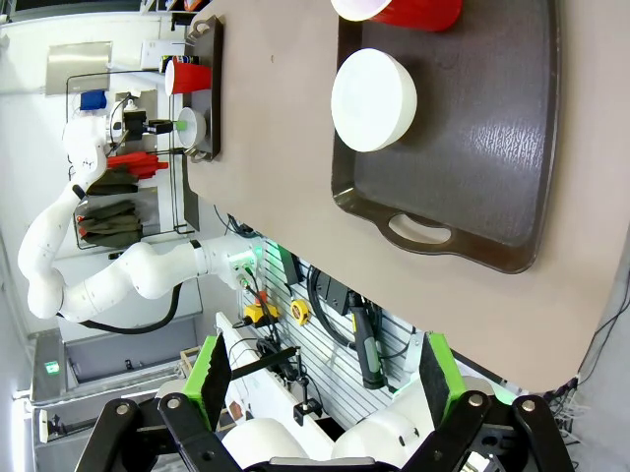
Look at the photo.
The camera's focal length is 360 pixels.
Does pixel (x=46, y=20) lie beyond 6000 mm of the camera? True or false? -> False
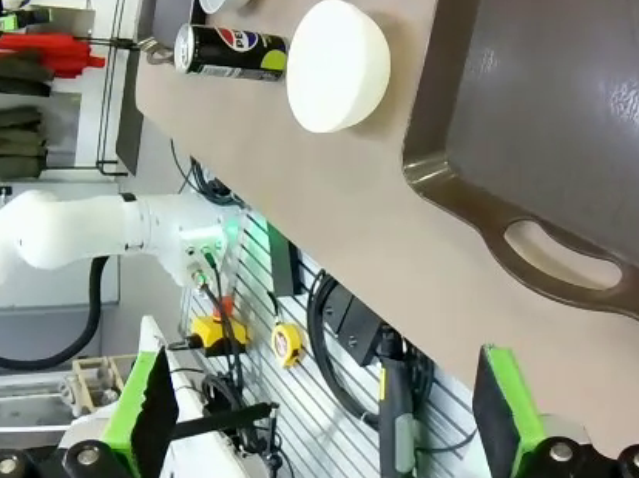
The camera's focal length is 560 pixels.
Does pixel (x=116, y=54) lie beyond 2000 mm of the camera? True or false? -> True
